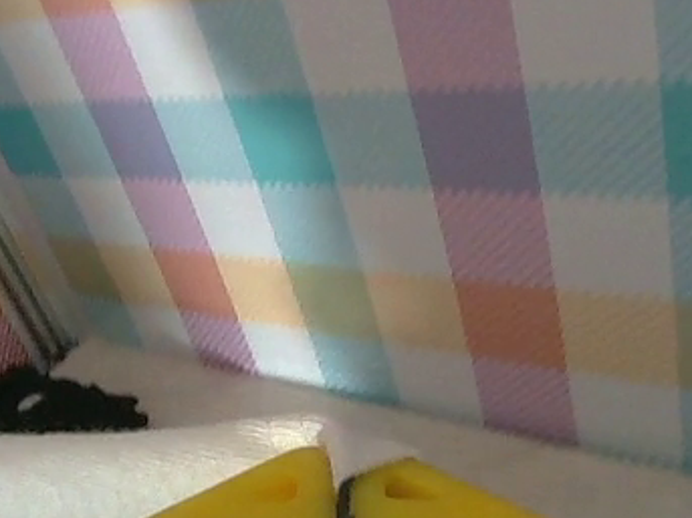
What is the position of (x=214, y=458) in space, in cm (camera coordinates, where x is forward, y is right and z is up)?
(14.9, -2.4, -3.7)

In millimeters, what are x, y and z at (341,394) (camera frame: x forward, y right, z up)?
(837, -5, -139)

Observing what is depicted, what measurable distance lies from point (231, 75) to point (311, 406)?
0.360m

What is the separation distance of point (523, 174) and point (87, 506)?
46.8 centimetres

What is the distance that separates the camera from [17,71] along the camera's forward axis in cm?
77.2

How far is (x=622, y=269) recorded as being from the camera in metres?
0.588

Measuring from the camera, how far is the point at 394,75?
0.575m

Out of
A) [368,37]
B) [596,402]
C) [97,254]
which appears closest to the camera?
[368,37]

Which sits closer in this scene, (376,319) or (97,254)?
(376,319)

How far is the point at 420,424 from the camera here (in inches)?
30.49

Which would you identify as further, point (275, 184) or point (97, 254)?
point (97, 254)

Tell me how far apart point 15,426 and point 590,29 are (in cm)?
71.5

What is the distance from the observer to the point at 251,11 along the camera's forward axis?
59.8 cm

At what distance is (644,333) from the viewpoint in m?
0.616

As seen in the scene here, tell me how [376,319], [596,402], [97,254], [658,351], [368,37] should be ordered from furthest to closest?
[97,254], [376,319], [596,402], [658,351], [368,37]

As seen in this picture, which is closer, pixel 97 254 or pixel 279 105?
pixel 279 105

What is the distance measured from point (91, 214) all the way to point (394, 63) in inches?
17.31

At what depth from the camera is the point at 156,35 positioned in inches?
25.91

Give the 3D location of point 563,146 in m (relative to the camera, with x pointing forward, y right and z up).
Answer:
(0.547, 0.151, 0.079)

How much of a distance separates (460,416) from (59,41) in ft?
1.700

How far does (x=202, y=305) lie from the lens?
0.867m

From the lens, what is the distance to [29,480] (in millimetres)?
164

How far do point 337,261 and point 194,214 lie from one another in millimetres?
159
